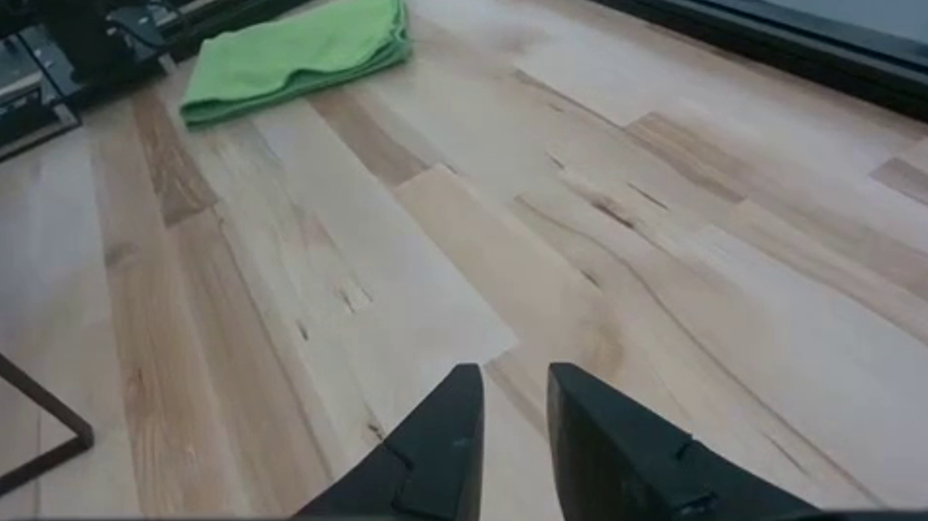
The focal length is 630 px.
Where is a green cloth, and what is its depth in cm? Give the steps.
Location: (286, 58)
Opposite edges: (188, 88), (406, 21)
Size in pixels = √((406 - 188)² + (88 - 21)²) = 228 px
Physical size ≈ 19.1 cm
Depth = focal length · physical size / size in pixels = 630 · 19.1 / 228 = 52.8 cm
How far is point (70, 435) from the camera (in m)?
0.306
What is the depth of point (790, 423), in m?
0.219
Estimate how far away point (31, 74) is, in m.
0.651
